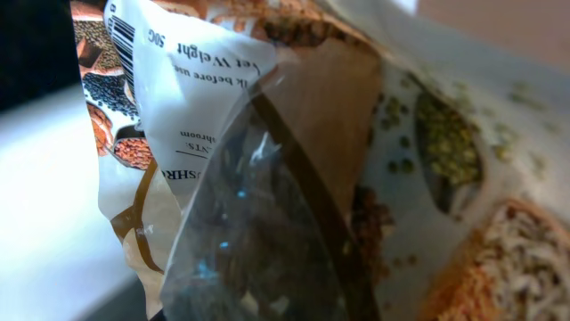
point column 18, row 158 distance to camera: 11.3 inches
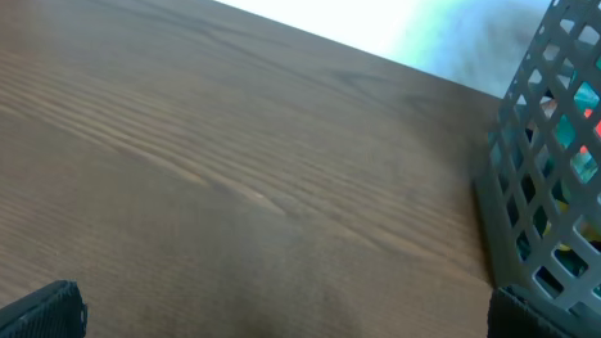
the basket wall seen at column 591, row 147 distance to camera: 8.9 inches
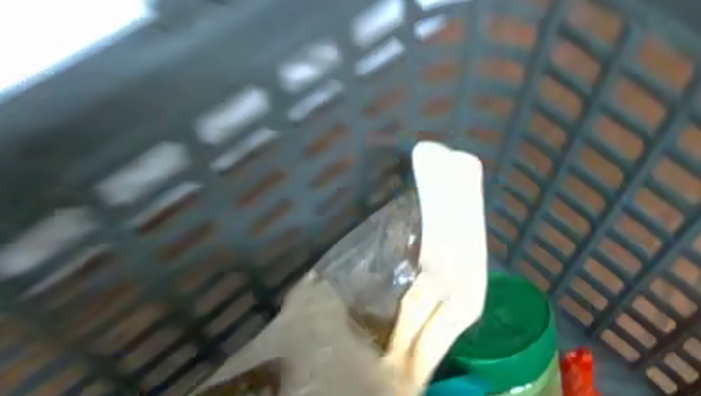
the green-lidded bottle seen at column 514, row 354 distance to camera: 10.4 inches
